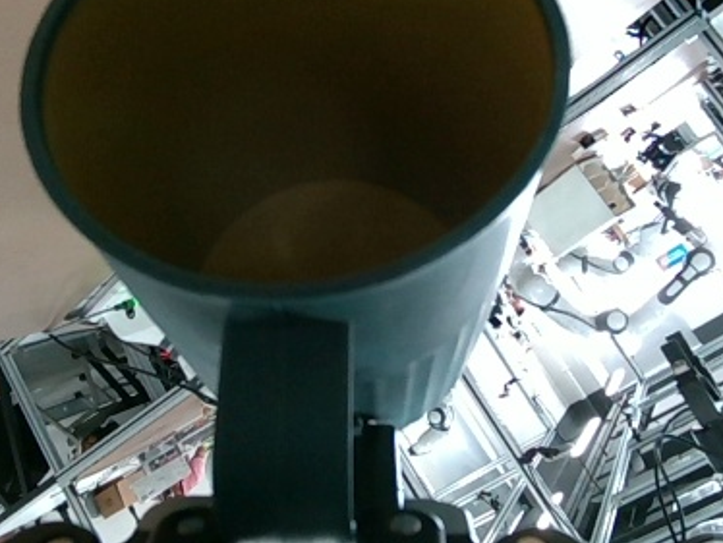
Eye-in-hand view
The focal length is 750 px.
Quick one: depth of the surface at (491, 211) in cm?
10.0 centimeters
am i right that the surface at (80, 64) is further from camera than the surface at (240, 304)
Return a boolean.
True
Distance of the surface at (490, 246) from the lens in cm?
10.4 centimeters
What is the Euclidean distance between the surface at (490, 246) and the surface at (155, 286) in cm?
4.6 centimeters
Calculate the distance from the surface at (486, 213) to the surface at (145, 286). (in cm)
4.7 centimeters
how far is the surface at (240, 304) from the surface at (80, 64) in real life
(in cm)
5.3 centimeters
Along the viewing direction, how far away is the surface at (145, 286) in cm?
10.2 centimeters
